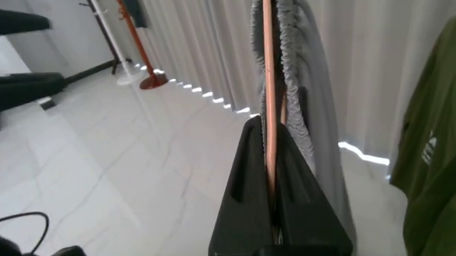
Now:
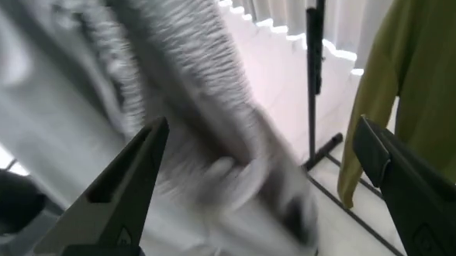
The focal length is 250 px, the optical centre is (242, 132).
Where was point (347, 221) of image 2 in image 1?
out of view
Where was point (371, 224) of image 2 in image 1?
out of view
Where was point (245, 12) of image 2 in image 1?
[225, 103]
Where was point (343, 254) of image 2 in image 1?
out of view
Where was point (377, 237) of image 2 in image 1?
out of view
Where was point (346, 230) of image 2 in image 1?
out of view
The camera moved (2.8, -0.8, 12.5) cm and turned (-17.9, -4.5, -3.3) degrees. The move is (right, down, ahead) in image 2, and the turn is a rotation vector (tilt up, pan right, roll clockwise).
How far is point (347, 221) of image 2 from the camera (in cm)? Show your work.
Same point in image 1: out of view, so can't triangulate
Depth by eye: about 97.9 cm
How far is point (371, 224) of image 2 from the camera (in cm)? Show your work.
Same point in image 1: out of view, so can't triangulate
Depth by eye: about 95.3 cm
